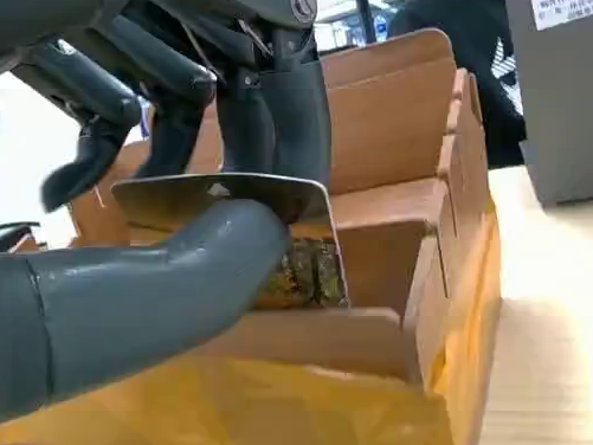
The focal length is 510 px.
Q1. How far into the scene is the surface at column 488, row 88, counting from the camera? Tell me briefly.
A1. Roughly 31.1 inches from the viewpoint.

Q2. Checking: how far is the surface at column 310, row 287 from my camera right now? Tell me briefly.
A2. Maybe 5.1 inches.

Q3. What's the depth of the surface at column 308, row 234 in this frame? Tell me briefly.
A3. Approximately 4.9 inches.

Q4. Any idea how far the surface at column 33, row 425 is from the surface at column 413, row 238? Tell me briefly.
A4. I get 6.6 inches.

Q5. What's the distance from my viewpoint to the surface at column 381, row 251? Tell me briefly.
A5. The surface at column 381, row 251 sits about 6.1 inches away.

